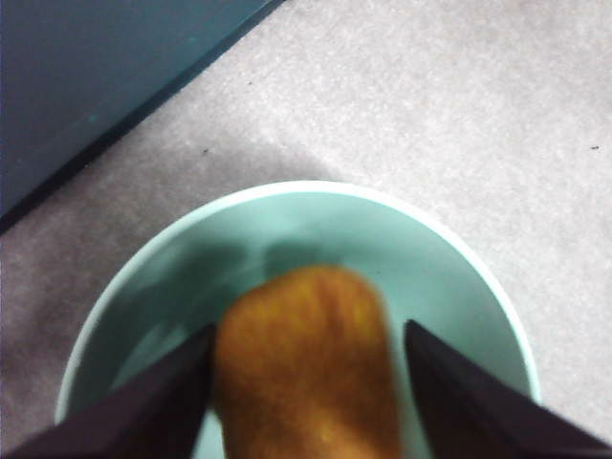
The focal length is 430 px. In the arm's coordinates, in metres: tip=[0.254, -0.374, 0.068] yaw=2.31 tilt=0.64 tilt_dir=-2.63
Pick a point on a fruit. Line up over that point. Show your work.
Fruit: pixel (306, 383)
Going straight down, the gripper lands at: (316, 334)
Gap right in the picture ≈ -0.006 m
Gap up in the picture ≈ -0.012 m
Picture right, in the arm's axes = (cos(yaw), sin(yaw)) = (cos(2.31), sin(2.31)) = (-0.674, 0.739)
Picture up, in the arm's axes = (-sin(yaw), cos(yaw)) = (-0.739, -0.674)
Move = gap right × picture right + gap up × picture up = -0.006 × (-0.674, 0.739) + (-0.012) × (-0.739, -0.674) = (0.013, 0.004) m
Goal = tip + move = (0.254, -0.374) + (0.013, 0.004) = (0.267, -0.370) m
Distance to move = √(0.013² + 0.004²) = 0.014 m
Lined up to begin with (within 0.02 m)? 0.014 < 0.02, so yes
